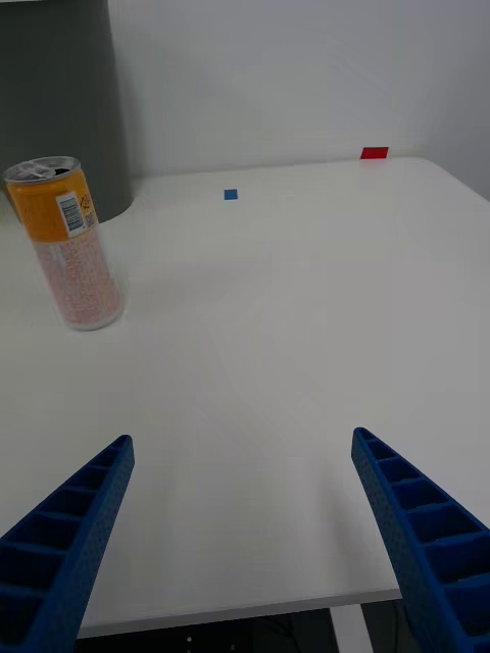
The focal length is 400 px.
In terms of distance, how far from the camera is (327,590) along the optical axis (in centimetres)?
18.8

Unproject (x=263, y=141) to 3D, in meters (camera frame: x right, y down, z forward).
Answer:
(0.037, -0.300, 0.637)

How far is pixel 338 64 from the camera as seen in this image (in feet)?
1.888

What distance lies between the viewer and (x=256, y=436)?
25.7cm

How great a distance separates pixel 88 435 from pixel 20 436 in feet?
0.152

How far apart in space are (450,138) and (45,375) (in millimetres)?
702

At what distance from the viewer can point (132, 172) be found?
0.650 meters

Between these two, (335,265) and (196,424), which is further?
(335,265)

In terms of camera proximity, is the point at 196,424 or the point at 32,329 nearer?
the point at 196,424

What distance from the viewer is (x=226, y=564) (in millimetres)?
199

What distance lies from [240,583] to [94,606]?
0.070 meters

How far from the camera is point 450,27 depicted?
1.824ft

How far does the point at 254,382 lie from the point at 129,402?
0.297 ft

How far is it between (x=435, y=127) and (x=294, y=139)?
0.756 feet

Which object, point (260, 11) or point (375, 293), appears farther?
point (260, 11)

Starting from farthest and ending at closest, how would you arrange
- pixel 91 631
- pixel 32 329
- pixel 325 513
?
pixel 32 329 > pixel 325 513 > pixel 91 631

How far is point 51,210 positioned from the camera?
0.276m

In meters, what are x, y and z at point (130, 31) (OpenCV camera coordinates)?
(-0.148, -0.399, 0.529)

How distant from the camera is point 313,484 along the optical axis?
23.0 centimetres

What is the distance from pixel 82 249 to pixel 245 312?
0.470 feet

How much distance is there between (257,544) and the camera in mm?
206

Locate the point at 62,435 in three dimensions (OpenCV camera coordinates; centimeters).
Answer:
(-11.8, 7.0, 26.4)

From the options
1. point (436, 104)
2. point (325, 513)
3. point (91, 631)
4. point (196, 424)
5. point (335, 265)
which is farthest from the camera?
point (436, 104)
